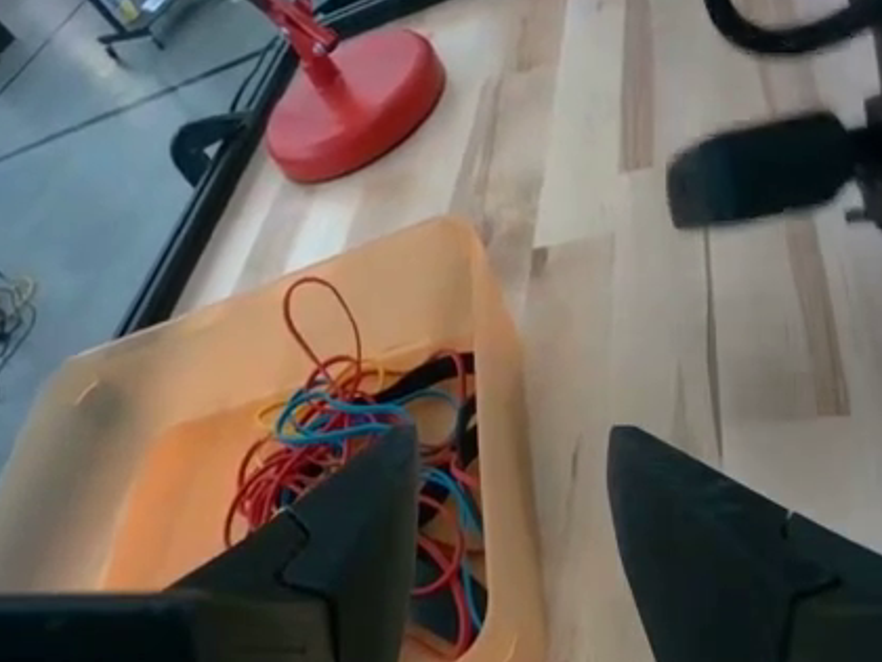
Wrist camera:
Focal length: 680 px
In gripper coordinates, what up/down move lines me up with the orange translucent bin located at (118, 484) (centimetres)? down 15.3 centimetres
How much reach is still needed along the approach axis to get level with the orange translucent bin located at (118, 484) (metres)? 0.233 metres
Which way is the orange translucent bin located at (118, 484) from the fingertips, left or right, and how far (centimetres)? left 20.0 centimetres
